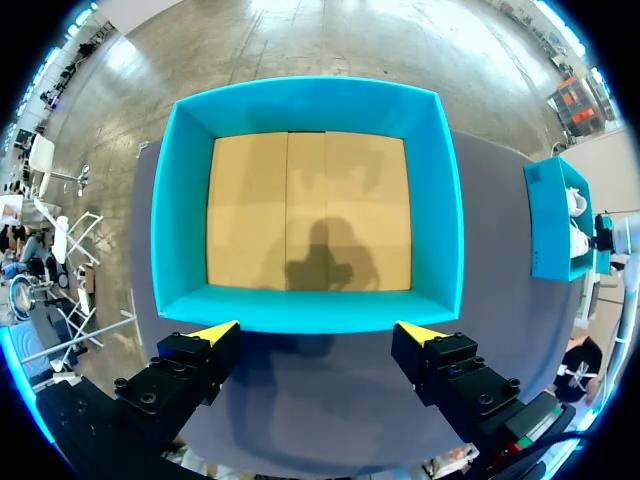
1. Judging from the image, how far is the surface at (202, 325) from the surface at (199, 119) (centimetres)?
36.6 centimeters
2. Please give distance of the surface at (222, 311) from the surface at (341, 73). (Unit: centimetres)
152.2 centimeters
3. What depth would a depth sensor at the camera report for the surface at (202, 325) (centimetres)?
33.8 centimeters
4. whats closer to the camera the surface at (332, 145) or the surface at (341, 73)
The surface at (332, 145)
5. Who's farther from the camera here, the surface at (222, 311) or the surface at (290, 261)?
The surface at (290, 261)
